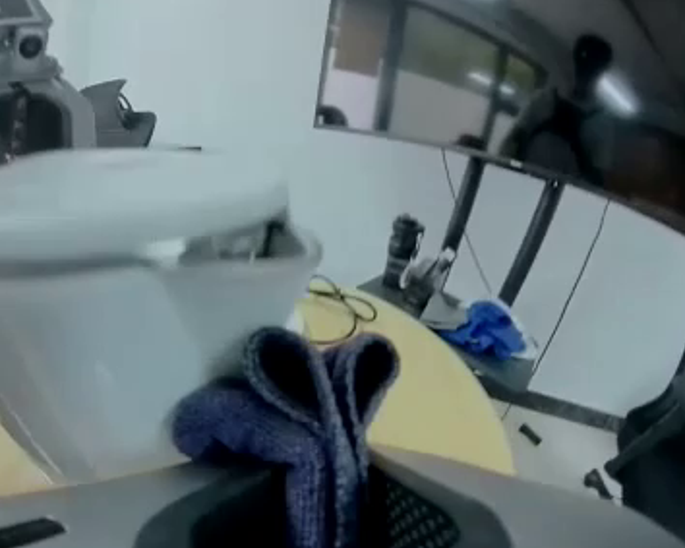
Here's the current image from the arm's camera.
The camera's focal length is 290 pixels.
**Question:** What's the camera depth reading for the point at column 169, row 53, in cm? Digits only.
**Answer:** 108.9

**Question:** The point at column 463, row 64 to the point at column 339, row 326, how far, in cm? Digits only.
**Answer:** 61.3

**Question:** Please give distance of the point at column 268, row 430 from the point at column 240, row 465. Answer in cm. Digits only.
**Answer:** 1.5

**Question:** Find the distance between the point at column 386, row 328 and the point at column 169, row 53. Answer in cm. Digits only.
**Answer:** 159.6

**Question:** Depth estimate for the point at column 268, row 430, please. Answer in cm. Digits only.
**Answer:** 7.9

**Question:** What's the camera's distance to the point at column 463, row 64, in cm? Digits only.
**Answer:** 54.5

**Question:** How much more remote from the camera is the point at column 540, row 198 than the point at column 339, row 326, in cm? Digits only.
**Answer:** 19.8

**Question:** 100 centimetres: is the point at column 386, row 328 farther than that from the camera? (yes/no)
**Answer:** No.

